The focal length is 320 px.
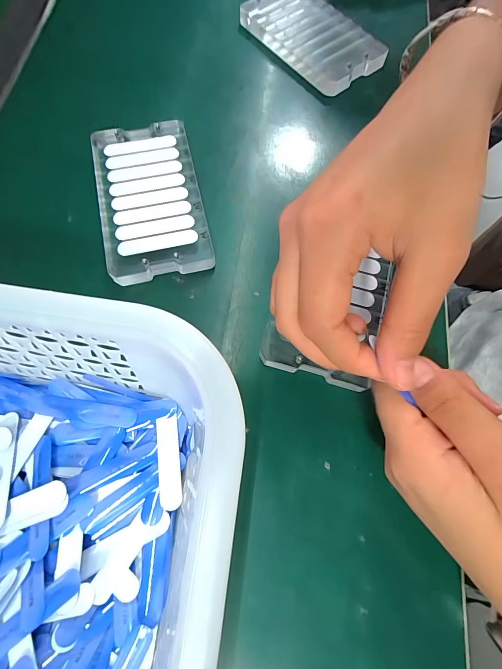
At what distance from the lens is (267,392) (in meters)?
0.20

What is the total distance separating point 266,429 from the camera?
18.9cm

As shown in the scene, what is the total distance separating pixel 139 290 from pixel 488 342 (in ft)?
0.93

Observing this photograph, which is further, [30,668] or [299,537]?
[299,537]

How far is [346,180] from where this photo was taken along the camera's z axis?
115 millimetres

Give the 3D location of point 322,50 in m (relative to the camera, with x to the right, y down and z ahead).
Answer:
(0.061, -0.242, 0.275)

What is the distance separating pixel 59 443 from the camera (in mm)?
159

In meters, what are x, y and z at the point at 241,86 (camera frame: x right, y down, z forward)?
(-0.008, -0.211, 0.273)

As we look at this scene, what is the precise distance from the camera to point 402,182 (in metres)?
0.11

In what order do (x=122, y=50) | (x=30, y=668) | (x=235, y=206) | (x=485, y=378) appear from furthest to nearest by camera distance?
(x=122, y=50) > (x=485, y=378) > (x=235, y=206) > (x=30, y=668)

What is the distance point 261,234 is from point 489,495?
0.19m

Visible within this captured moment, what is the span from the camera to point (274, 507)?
0.17m

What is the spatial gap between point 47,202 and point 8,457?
0.568 feet

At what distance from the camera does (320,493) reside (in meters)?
0.18

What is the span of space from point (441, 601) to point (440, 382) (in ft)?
0.40

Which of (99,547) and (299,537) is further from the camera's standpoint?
(299,537)

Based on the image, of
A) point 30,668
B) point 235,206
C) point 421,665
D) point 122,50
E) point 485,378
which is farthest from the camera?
point 122,50

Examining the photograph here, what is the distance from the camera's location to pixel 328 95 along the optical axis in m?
0.27

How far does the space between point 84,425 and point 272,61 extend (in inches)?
13.06

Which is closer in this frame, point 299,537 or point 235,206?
point 299,537

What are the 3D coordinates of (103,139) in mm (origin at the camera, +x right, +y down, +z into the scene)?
(-110, -145, 240)

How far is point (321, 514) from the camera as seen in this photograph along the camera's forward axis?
175mm

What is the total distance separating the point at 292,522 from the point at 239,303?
131mm
